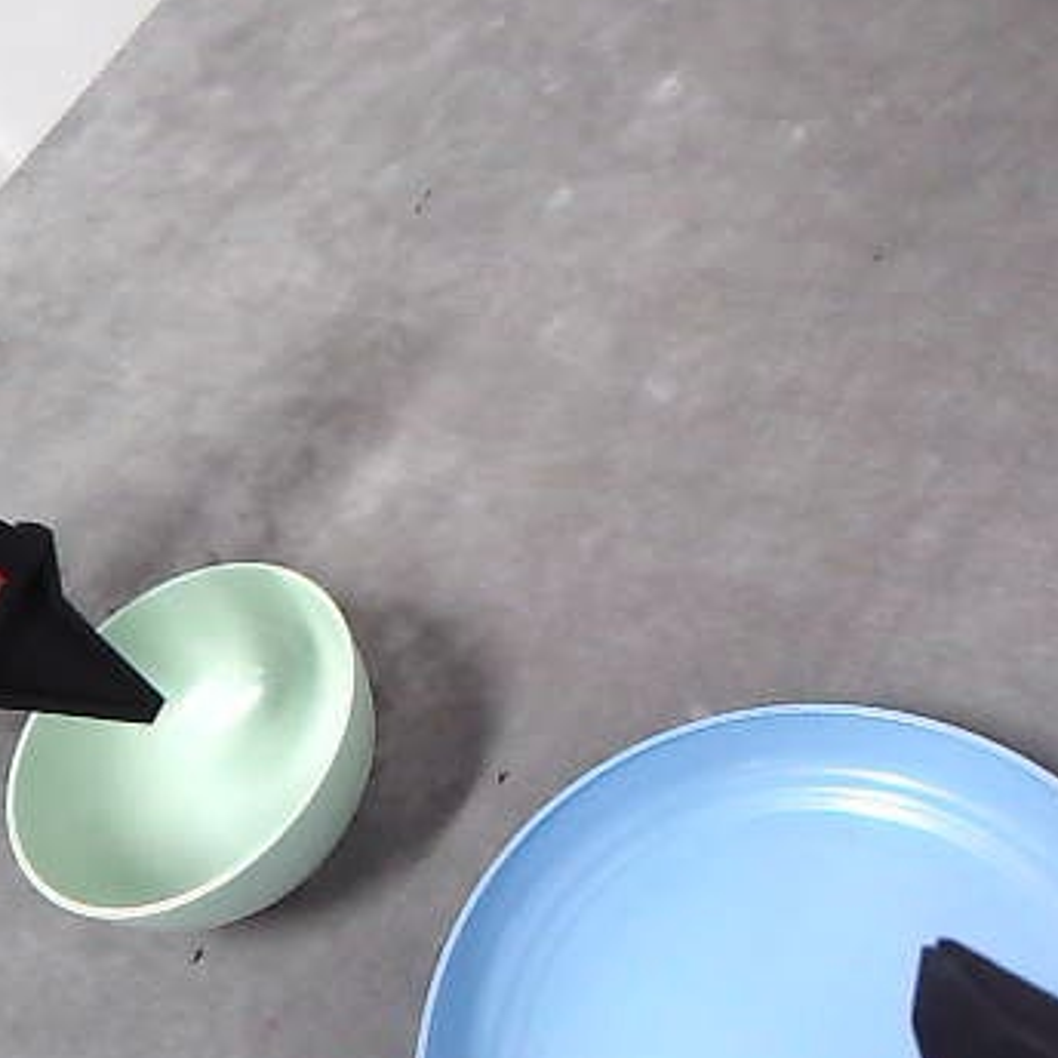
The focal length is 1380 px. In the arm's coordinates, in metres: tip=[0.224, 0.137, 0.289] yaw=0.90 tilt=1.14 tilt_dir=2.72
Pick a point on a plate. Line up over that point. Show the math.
Plate: at (828, 1047)
Where the gripper would land: below the picture
Error right in the picture ≈ -0.007 m
Error up in the picture ≈ 0.103 m
Picture right, in the arm's axes = (cos(yaw), sin(yaw)) = (cos(0.90), sin(0.90)) = (0.622, 0.783)
Picture up, in the arm's axes = (-sin(yaw), cos(yaw)) = (-0.783, 0.622)
Move = error right · picture right + error up · picture up = -0.007 · (0.622, 0.783) + 0.103 · (-0.783, 0.622) = (-0.085, 0.059) m
New position = tip + move = (0.224, 0.137) + (-0.085, 0.059) = (0.139, 0.196) m
Distance to move = √((-0.085)² + 0.059²) = 0.103 m
Lined up already (within 0.02 m)? 0.103 ≥ 0.02, so no
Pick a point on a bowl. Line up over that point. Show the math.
Bowl: at (198, 742)
Where the gripper would land: below the picture
Error right in the picture ≈ -0.211 m
Error up in the picture ≈ 0.254 m
Picture right, in the arm's axes = (cos(yaw), sin(yaw)) = (cos(0.90), sin(0.90)) = (0.622, 0.783)
Picture up, in the arm's axes = (-sin(yaw), cos(yaw)) = (-0.783, 0.622)
Move = error right · picture right + error up · picture up = -0.211 · (0.622, 0.783) + 0.254 · (-0.783, 0.622) = (-0.330, -0.007) m
New position = tip + move = (0.224, 0.137) + (-0.330, -0.007) = (-0.106, 0.130) m
Distance to move = √((-0.330)² + (-0.007)²) = 0.330 m
Lined up already (within 0.02 m)? 0.330 ≥ 0.02, so no
